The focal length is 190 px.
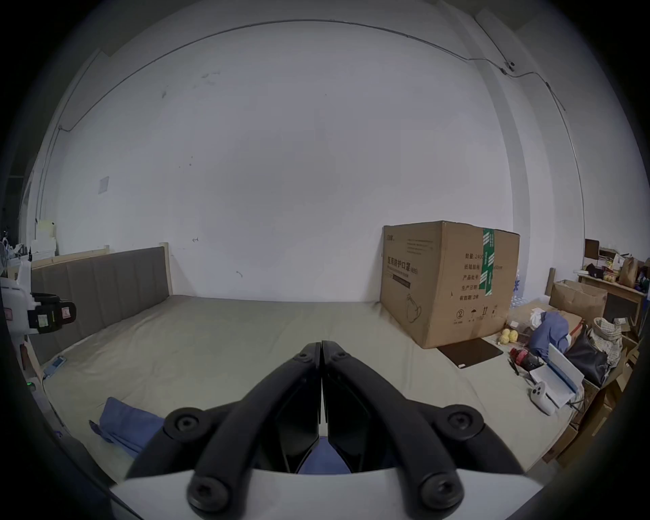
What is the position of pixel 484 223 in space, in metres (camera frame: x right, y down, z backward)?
(1.298, -0.300, -1.195)

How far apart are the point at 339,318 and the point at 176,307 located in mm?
956

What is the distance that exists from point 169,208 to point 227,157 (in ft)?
1.86

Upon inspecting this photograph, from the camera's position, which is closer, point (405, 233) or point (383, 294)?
point (405, 233)

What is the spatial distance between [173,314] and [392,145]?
1.67 m

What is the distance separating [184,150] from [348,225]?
132.5 cm

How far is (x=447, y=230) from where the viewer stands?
0.58 m

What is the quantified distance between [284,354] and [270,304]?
21.11 inches

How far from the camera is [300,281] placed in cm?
118.6

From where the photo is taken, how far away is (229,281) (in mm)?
1162

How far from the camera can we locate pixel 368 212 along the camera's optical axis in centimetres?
114.6

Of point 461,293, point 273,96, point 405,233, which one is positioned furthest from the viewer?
point 273,96

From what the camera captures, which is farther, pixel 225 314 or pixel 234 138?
pixel 234 138

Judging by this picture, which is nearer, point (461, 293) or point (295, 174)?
point (461, 293)

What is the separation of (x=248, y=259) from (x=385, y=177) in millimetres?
1003

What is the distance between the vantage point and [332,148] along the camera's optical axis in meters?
1.07

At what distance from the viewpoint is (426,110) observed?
102.7 cm

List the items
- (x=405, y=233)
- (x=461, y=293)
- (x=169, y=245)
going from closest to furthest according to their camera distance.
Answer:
(x=461, y=293), (x=405, y=233), (x=169, y=245)

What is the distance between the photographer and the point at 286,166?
1083 mm

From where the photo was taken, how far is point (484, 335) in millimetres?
655

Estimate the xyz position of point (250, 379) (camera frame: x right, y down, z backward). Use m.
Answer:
(-0.219, 0.349, -0.468)

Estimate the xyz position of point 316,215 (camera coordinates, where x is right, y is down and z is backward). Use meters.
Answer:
(-0.054, -0.273, -1.136)

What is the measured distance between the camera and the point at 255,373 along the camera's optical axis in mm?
502
